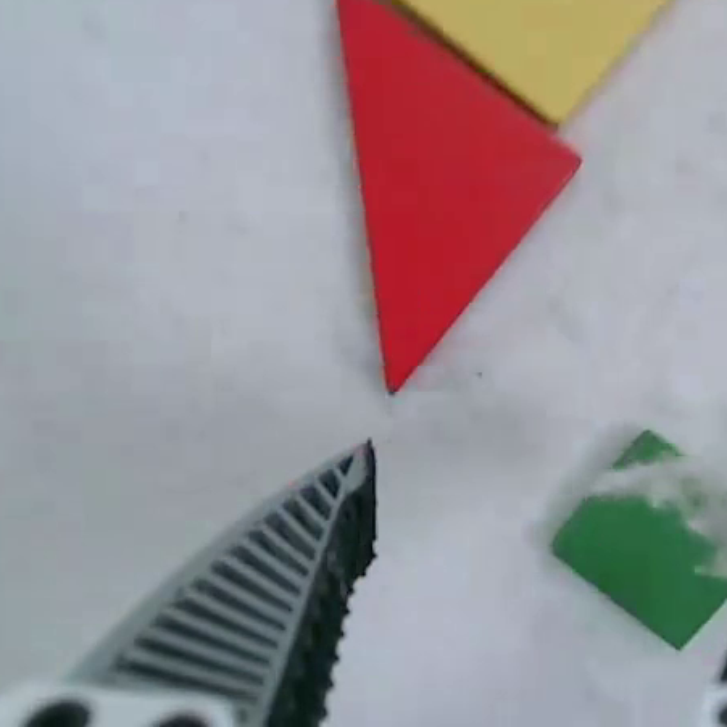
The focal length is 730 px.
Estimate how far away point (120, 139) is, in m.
0.176
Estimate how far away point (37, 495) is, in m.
0.185
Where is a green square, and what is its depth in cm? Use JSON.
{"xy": [647, 558], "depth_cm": 15.3}
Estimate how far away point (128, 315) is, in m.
0.179
